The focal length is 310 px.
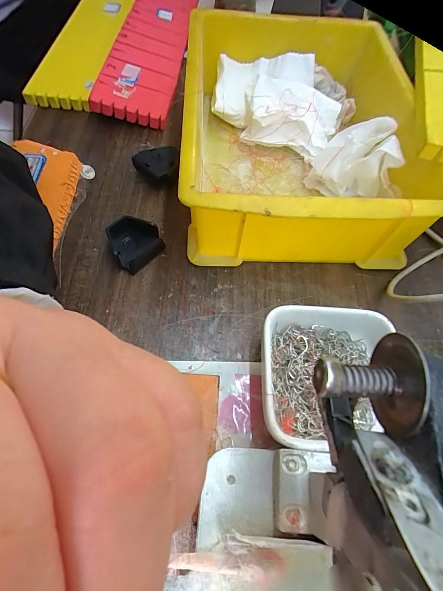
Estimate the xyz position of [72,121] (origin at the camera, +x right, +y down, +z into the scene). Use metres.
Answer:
(-0.155, -0.181, 0.325)

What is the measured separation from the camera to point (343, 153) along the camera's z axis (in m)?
0.251

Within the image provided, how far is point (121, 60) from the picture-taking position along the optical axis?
1.088 feet

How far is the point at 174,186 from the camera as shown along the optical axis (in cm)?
27.2

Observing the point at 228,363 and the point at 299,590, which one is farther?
the point at 228,363

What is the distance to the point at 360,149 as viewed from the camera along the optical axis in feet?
0.823

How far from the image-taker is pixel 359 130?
24.9 centimetres

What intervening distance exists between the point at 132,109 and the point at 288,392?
0.970 ft

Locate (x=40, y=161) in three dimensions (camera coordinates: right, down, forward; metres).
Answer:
(-0.156, -0.115, 0.270)

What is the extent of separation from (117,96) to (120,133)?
3.6 centimetres

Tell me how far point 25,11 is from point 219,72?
51.3cm

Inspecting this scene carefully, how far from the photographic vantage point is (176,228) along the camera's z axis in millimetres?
259

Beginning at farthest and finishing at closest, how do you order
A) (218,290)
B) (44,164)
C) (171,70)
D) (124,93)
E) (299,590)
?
(171,70), (124,93), (44,164), (218,290), (299,590)

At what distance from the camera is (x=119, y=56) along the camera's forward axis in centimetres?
33.5

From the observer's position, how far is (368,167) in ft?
0.797

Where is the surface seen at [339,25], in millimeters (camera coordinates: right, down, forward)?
(108, -247, 286)

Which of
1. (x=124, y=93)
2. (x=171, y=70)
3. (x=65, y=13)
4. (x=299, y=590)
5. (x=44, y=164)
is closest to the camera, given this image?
(x=299, y=590)

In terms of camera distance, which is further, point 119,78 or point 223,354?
point 119,78

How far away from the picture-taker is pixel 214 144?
1.026ft

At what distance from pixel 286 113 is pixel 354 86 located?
0.112m

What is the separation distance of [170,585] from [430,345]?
8.34 inches

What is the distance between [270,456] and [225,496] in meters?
0.030

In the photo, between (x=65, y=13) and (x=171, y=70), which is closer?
(x=171, y=70)
